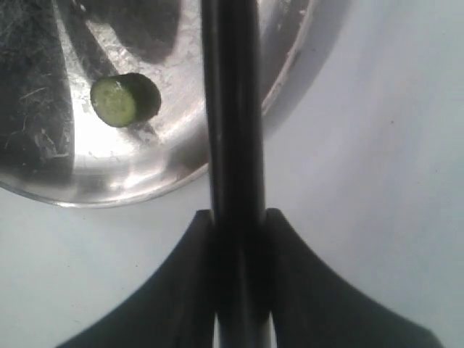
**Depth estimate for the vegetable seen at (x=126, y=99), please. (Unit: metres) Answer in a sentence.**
The camera sees the vegetable seen at (x=126, y=99) at a depth of 0.165 metres.

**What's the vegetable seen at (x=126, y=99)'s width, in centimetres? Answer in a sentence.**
The real-world width of the vegetable seen at (x=126, y=99) is close to 3.2 centimetres.

